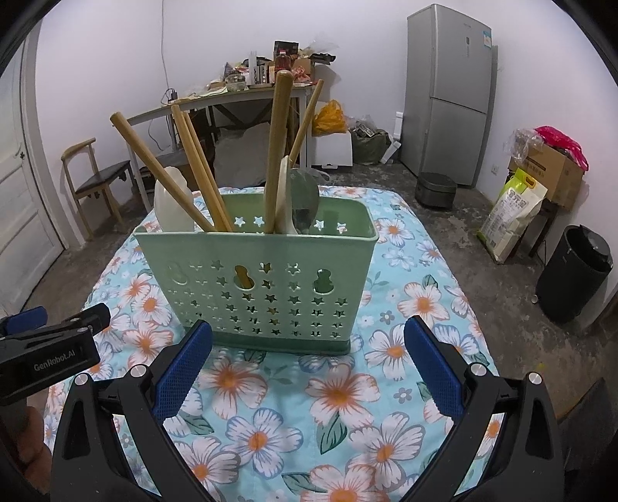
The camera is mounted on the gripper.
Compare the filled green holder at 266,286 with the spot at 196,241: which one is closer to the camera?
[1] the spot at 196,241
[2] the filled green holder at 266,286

1

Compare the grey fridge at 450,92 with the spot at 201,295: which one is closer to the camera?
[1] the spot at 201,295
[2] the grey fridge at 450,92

1

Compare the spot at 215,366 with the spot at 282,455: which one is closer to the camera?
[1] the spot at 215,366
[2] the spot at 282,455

2

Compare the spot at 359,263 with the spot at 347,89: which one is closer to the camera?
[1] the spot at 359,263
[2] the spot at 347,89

1

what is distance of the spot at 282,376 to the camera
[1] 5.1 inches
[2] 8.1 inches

2

